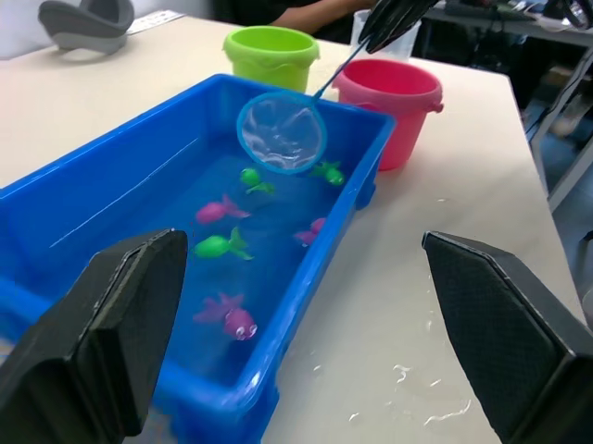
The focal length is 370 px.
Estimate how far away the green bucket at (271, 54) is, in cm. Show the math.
True size ≈ 10.7 cm
Endpoints: (224, 43), (310, 64)
Size in the image = √((310 - 224)² + (64 - 43)²) = 89 px
Depth = focal length · true size / size in the image = 370 · 10.7 / 89 = 44.5 cm
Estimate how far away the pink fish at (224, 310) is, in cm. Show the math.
True size ≈ 3.8 cm
Endpoints: (204, 301), (255, 324)
Size in the image = √((255 - 204)² + (324 - 301)²) = 56 px
Depth = focal length · true size / size in the image = 370 · 3.8 / 56 = 25.1 cm
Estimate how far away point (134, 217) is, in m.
0.309
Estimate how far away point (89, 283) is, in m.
0.065
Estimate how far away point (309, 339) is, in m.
0.240
